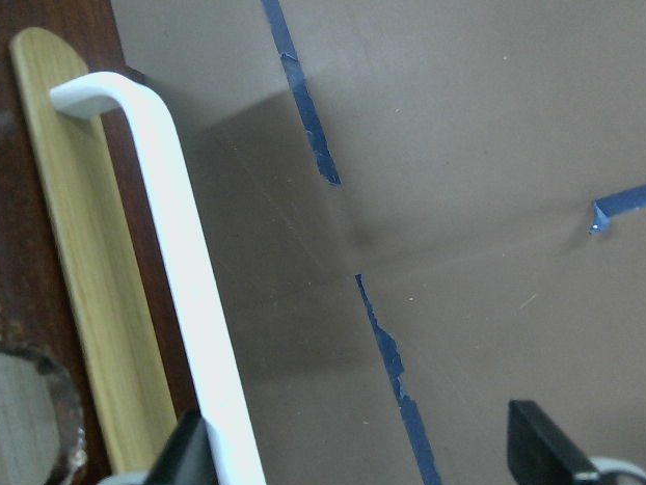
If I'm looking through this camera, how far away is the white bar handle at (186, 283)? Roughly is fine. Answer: Approximately 137 millimetres.
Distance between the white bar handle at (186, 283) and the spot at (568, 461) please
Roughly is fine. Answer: Approximately 107 millimetres.
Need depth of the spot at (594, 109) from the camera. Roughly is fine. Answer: Approximately 229 millimetres.
